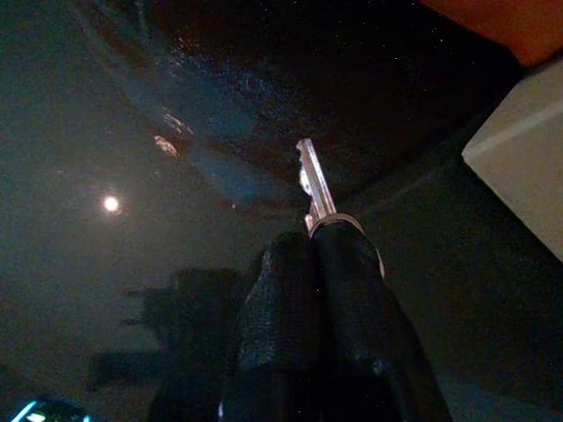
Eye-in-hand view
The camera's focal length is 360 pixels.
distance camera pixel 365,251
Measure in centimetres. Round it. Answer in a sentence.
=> That's 8 cm.
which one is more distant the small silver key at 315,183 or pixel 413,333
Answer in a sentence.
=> The more distant is the small silver key at 315,183.
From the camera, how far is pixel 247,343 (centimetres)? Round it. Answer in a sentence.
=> Pixel 247,343 sits about 6 cm away.
